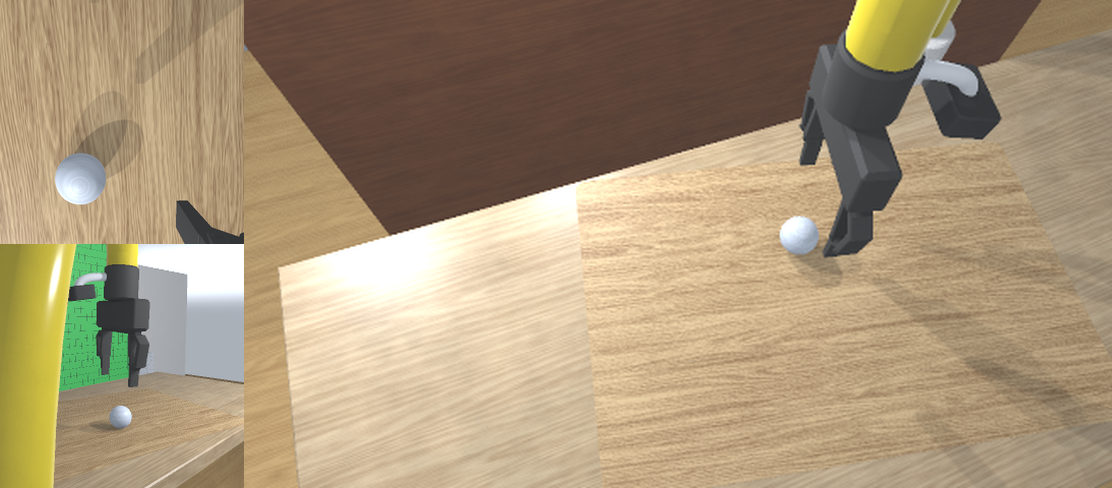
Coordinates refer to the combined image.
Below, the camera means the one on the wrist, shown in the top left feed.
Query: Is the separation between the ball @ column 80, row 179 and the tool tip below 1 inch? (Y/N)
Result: N
